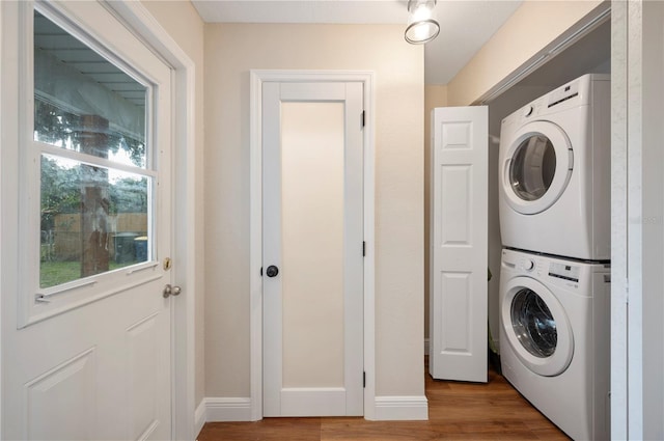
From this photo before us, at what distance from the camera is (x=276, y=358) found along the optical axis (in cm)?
164

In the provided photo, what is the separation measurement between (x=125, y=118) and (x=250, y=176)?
652 mm

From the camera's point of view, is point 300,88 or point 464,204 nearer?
point 300,88

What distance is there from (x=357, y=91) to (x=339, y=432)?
6.61ft

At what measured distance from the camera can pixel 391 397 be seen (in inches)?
64.3

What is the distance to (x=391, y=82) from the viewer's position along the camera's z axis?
5.34ft

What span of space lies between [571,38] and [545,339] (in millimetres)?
1741

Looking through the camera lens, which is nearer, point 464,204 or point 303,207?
point 303,207

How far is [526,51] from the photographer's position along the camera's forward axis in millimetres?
1499

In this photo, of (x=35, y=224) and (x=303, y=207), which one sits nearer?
(x=35, y=224)

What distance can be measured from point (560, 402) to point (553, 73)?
227 cm

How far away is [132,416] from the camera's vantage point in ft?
3.65

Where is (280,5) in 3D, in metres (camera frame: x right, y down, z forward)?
(-0.29, -1.20, 1.49)

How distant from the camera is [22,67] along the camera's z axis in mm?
685

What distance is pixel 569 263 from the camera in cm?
148

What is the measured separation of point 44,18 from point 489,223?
2.89 metres

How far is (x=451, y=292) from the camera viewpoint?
1993mm

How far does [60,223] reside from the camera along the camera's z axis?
823 millimetres

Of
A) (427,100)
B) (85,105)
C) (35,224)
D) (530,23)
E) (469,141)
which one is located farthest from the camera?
(427,100)

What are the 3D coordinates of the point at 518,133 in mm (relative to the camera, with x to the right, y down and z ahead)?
(1251, -585, 1787)

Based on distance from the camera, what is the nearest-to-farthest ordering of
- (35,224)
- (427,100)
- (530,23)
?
(35,224), (530,23), (427,100)

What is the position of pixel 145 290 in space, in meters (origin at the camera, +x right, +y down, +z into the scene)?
(-0.84, 0.31, 1.20)

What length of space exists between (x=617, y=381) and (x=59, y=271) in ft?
6.32
